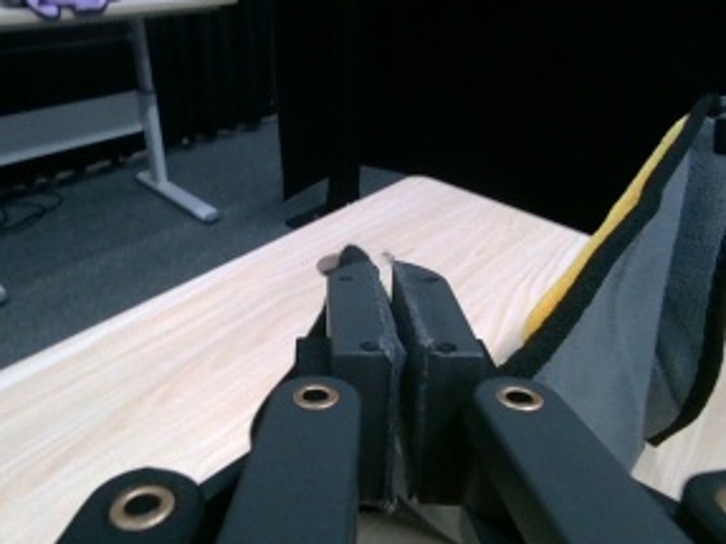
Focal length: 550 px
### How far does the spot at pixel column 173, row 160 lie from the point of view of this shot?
about 100.8 inches

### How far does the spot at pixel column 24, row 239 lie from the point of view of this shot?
about 75.2 inches

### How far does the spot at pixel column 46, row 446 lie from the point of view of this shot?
about 13.8 inches

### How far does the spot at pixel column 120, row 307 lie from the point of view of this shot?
about 63.8 inches

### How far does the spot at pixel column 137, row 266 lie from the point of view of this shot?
about 71.0 inches

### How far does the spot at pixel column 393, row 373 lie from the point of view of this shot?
about 3.3 inches

